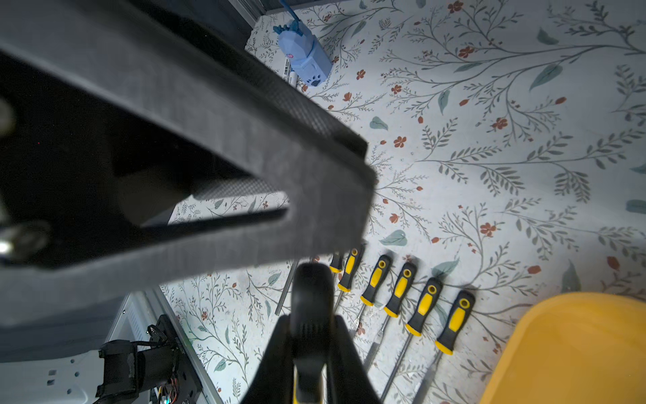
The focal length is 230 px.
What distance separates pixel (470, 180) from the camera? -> 26.1 cm
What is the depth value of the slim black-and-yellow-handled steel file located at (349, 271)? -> 29.7 cm
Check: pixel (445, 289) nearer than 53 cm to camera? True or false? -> true
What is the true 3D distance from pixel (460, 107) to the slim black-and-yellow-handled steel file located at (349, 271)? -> 24.1 cm
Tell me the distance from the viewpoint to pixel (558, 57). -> 24.4 cm
